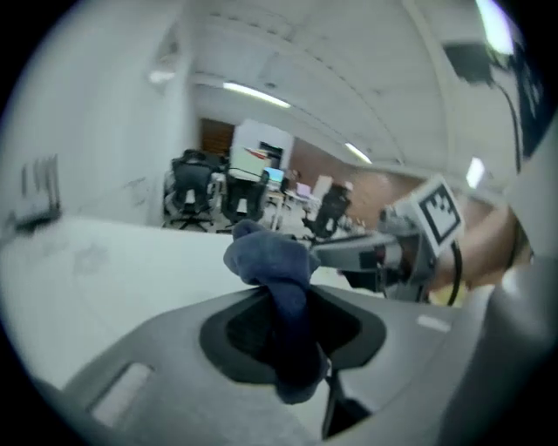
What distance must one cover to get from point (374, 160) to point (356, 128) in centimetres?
192.1

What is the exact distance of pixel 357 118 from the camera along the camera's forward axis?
7.411 ft

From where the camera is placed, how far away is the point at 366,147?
3.491 meters

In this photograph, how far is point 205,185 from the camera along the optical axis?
57.79 inches

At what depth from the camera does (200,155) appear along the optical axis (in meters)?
1.280

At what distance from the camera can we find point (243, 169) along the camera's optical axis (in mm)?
1197

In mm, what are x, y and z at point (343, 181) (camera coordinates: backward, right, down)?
(-5151, 2482, -1676)

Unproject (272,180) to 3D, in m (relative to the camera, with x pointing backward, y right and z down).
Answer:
(-2.401, -0.222, -0.764)

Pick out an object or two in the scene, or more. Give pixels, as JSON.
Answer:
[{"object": "cloth", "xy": [269, 261]}]

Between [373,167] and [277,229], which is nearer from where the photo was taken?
[277,229]

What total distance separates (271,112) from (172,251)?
3728mm

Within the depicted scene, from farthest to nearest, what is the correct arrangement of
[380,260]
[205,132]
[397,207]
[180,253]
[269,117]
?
1. [205,132]
2. [269,117]
3. [180,253]
4. [397,207]
5. [380,260]

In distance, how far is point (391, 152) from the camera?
117.12 inches

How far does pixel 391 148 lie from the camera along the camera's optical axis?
2552 millimetres

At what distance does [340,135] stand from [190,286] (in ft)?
15.234

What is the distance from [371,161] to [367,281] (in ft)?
17.878

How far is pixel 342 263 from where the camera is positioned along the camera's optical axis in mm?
141

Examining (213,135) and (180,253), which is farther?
(213,135)
